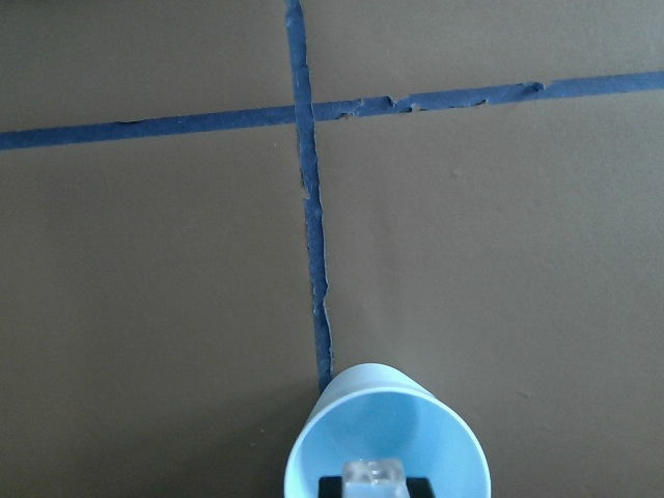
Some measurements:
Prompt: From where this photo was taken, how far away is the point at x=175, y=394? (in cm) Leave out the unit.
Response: 26.4

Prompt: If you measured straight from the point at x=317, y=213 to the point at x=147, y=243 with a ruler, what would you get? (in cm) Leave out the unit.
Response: 9.5

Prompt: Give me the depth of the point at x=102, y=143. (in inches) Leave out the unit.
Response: 10.4

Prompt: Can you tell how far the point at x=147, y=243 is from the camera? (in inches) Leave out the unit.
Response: 10.4

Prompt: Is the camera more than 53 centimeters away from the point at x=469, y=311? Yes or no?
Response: No

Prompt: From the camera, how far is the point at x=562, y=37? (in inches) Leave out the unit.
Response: 10.3

